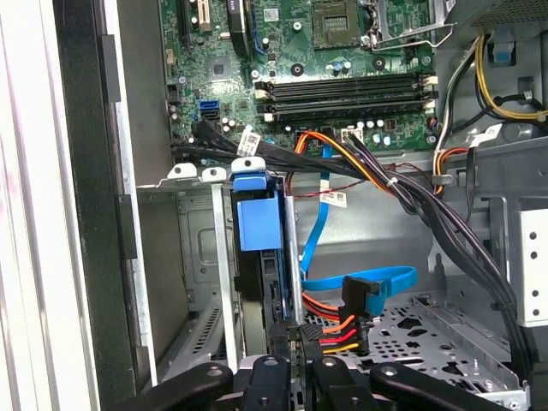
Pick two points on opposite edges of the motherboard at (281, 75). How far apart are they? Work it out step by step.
True span: about 23.9 cm
Opposite edges: (166, 75), (431, 75)
Apparent span = 431 - 166 = 265 px
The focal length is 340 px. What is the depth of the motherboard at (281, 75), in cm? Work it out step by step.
Distance = focal length * true span / apparent span = 340 * 23.9 / 265 = 30.7 cm
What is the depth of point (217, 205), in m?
0.178
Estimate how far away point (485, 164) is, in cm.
24.5
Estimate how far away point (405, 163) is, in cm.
31.7
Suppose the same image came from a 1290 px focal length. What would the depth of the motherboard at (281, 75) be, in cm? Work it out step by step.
Distance = focal length * true span / apparent span = 1290 * 23.9 / 265 = 116.3 cm
